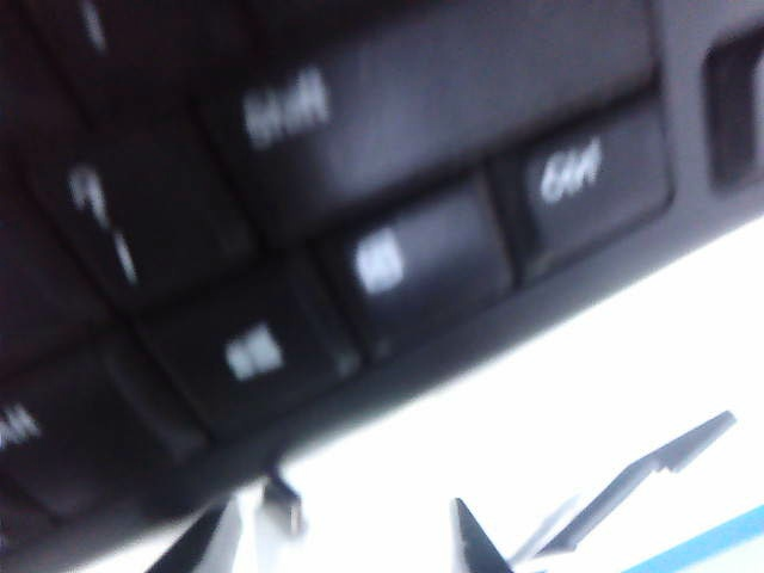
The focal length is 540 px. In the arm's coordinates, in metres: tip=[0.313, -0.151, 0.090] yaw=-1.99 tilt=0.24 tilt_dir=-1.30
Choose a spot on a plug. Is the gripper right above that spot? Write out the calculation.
Plug: at (281, 503)
Spot straight below the gripper: (336, 480)
Gap right in the image ≈ -0.010 m
Gap up in the image ≈ 0.000 m
Image right, in the arm's axes = (cos(yaw), sin(yaw)) = (cos(-1.99), sin(-1.99)) = (-0.407, -0.913)
Image up, in the arm's axes = (-sin(yaw), cos(yaw)) = (0.913, -0.407)
Move = gap right * image right + gap up * image up = -0.010 * (-0.407, -0.913) + 0.000 * (0.913, -0.407) = (0.004, 0.009) m
New position = tip + move = (0.313, -0.151) + (0.004, 0.009) = (0.317, -0.142) m
Length of the move = sqrt(0.004^2 + 0.009^2) = 0.010 m
Lined up (within 0.02 m)? 0.010 < 0.02, so yes
